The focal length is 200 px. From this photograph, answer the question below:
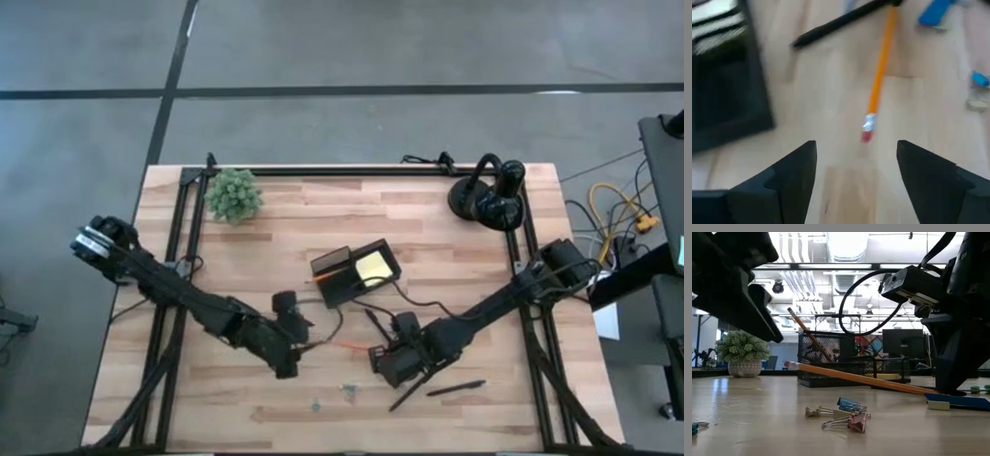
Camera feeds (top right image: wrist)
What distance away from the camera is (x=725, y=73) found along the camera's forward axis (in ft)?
0.71

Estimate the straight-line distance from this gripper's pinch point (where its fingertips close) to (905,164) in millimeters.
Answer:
26

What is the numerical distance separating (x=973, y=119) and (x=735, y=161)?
21.7 centimetres

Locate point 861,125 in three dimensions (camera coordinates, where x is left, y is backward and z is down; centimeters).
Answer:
(-1.8, -18.5, 1.2)

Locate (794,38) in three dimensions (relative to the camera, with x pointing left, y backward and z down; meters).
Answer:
(0.054, -0.234, -0.085)

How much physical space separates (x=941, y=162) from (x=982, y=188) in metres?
0.02

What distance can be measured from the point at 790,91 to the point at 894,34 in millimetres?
131

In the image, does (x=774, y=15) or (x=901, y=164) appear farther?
(x=774, y=15)

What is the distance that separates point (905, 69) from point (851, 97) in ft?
0.21

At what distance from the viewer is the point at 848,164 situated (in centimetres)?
17.2

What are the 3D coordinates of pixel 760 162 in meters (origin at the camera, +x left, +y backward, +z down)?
(0.072, -0.177, 0.045)

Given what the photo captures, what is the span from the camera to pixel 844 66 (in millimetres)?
212

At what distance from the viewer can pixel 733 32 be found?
204 millimetres

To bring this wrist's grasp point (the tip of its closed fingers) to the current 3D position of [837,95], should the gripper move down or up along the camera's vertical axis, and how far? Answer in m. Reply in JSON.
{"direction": "up", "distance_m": 0.036}

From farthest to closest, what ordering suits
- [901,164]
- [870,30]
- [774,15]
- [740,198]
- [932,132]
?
1. [774,15]
2. [870,30]
3. [932,132]
4. [901,164]
5. [740,198]

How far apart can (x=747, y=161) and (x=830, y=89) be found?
10.3 centimetres

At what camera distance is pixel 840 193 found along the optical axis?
0.16 meters

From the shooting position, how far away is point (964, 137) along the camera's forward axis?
6.84 inches

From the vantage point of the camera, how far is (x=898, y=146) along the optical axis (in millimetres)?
106

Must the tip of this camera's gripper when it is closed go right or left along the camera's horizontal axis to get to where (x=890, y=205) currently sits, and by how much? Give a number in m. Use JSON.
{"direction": "right", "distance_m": 0.030}

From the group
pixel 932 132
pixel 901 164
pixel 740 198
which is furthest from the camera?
pixel 932 132

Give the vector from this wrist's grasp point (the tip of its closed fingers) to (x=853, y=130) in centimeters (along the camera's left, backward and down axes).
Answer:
(-0.2, -7.4, -0.3)

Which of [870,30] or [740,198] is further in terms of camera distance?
[870,30]

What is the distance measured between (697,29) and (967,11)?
11.29 inches

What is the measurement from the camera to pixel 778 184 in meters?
0.06

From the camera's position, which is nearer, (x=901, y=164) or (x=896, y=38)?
(x=901, y=164)

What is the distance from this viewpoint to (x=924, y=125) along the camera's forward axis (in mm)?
181
